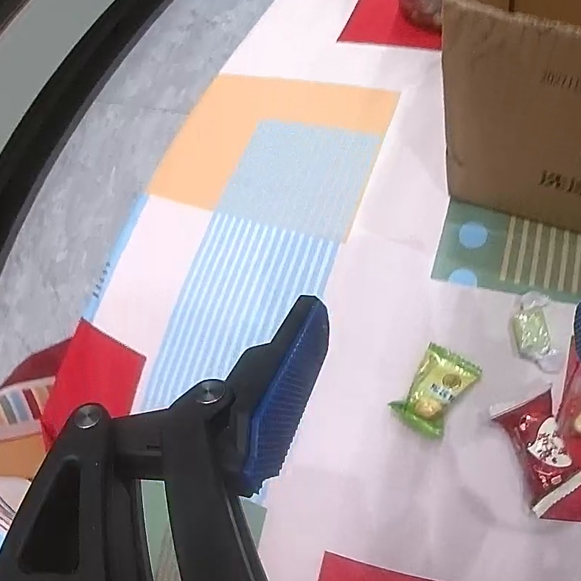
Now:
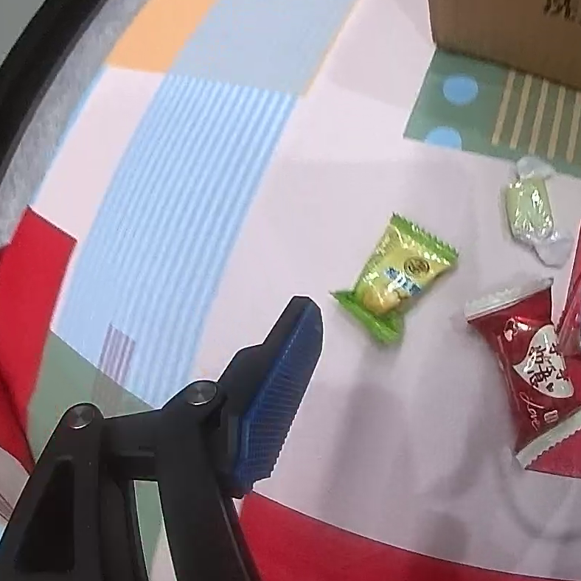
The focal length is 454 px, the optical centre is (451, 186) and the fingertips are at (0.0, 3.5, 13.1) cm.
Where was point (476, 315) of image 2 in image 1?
[498, 414]
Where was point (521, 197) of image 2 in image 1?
[526, 323]
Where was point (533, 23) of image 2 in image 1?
[530, 189]
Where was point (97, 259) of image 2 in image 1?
[167, 376]
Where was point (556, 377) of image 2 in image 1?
[558, 453]
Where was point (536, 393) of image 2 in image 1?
[544, 465]
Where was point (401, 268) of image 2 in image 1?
[440, 383]
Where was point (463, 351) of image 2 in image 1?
[489, 440]
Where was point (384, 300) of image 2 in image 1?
[431, 408]
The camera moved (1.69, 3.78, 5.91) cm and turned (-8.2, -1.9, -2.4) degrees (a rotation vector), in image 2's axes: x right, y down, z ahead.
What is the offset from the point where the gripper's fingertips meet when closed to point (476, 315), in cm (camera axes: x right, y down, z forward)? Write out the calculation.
Same point in image 1: (498, 414)
Lens distortion: too large to triangulate
Depth ≈ 15.8 cm
Right of the camera ≈ 0.9 cm
Down from the camera ≈ 4.7 cm
From the fingertips = (right, down, depth) − fingertips = (0.9, 4.7, 15.8) − (0.0, 3.5, 13.1) = (0.9, 1.2, 2.7) cm
Would closing now pinch that exact spot? no
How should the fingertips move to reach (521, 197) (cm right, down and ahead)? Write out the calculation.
Same point in image 1: (526, 323)
Lens distortion: too large to triangulate
Depth ≈ 18.1 cm
Right of the camera = (x − centre x) × depth / focal length = (521 − 451) × 18.1 / 454 = 2.8 cm
Down from the camera = (y − centre y) × depth / focal length = (197 − 186) × 18.1 / 454 = 0.4 cm
From the fingertips = (right, down, depth) − fingertips = (2.8, 0.4, 18.1) − (0.0, 3.5, 13.1) = (2.8, -3.1, 5.0) cm
Would closing now pinch that exact spot? no
